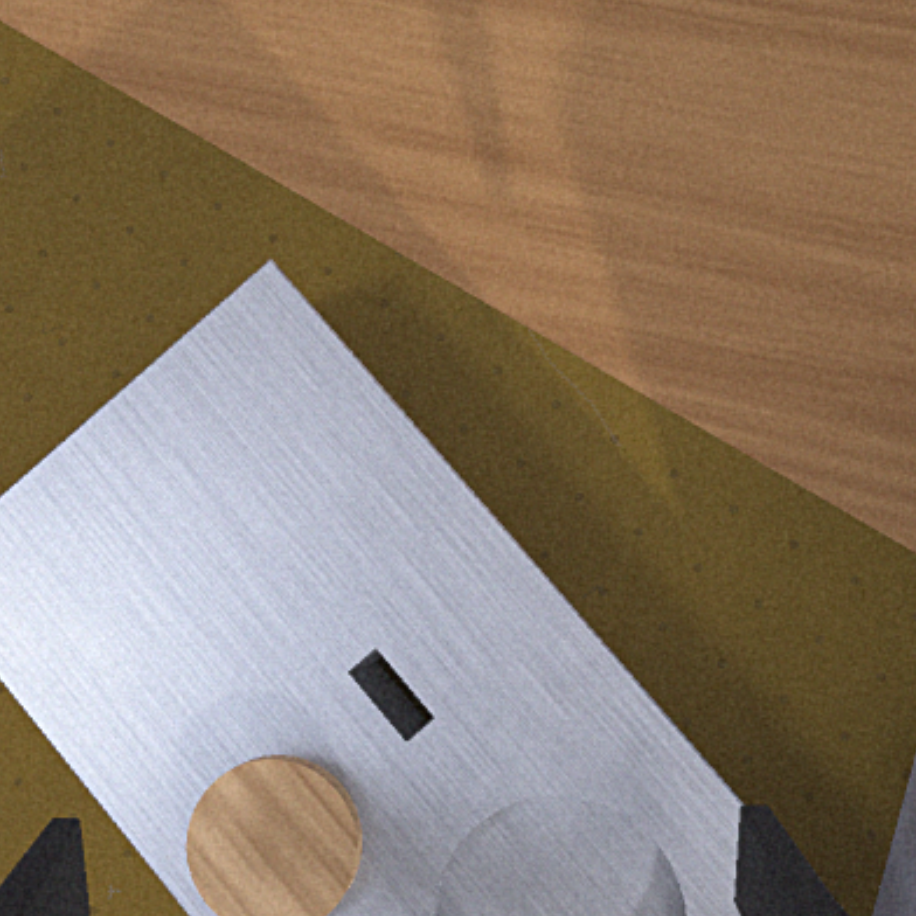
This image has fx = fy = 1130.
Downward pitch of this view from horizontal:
82 deg
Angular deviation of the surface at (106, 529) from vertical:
90 deg
